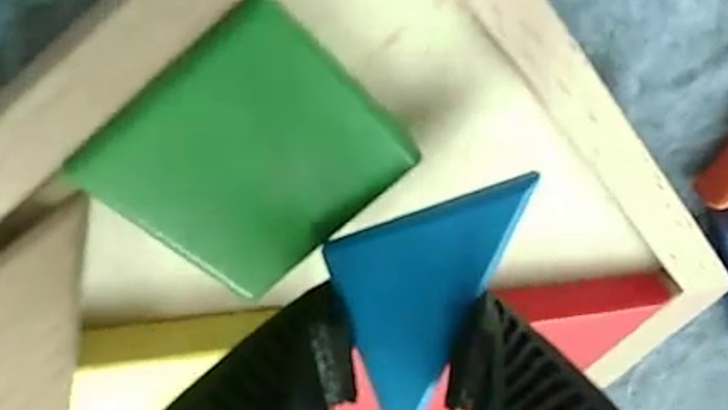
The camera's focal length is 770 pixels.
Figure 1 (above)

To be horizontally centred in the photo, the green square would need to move right.
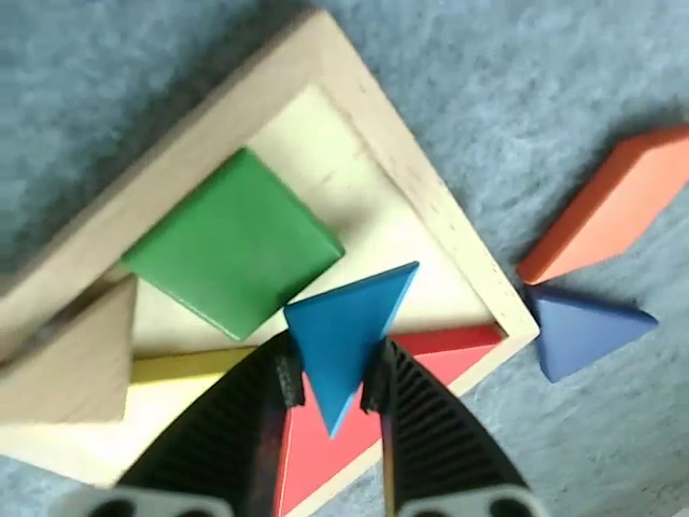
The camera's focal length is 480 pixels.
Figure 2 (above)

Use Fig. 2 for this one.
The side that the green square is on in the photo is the left.
